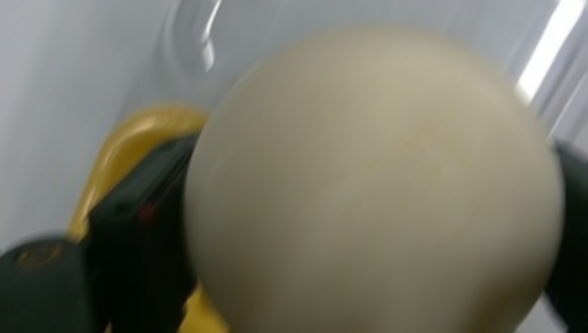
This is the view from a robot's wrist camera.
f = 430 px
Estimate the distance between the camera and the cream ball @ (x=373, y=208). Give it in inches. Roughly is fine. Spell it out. three inches
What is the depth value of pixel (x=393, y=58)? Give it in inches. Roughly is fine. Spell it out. three inches
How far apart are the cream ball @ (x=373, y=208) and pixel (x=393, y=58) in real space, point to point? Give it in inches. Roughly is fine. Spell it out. one inch
